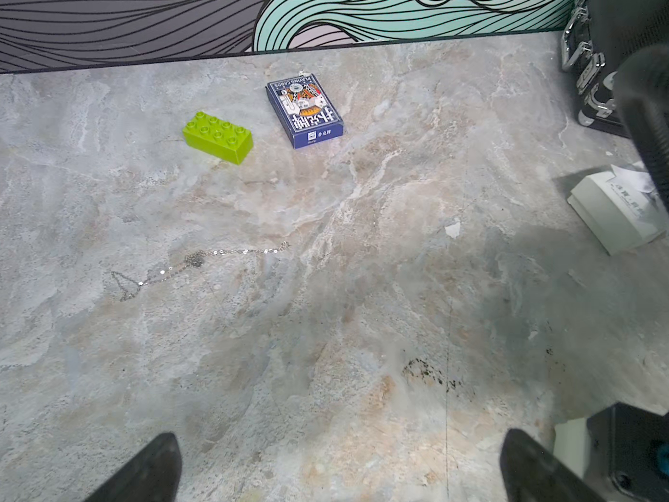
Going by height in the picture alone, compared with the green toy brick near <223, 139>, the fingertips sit lower.
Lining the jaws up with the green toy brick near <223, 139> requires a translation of 0.121 metres left and 0.040 metres up.
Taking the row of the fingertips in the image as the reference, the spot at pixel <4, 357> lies above it.
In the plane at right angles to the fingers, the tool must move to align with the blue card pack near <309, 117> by 0.034 metres left and 0.057 metres up.
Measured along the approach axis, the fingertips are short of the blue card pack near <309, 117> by 0.325 metres.
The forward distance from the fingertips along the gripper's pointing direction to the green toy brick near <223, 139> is 0.288 metres.
